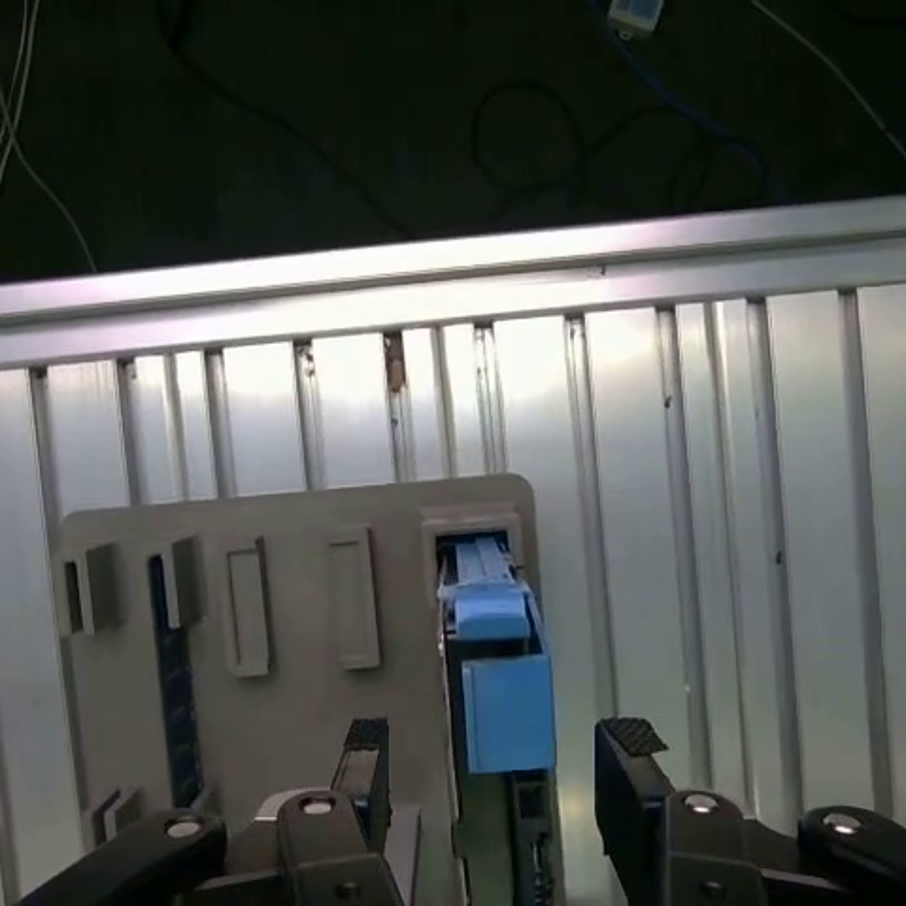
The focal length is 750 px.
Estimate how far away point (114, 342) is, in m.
0.33
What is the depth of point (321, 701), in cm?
32.4
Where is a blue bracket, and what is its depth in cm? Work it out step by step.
Position in the image: (491, 604)
Opposite edges: (463, 660), (545, 646)
Size in pixels = √((545 − 463)² + (660 − 646)²) = 83 px
Physical size ≈ 1.9 cm
Distance = focal length × physical size / size in pixels = 750 × 1.9 / 83 = 17.2 cm
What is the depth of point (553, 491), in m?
0.33
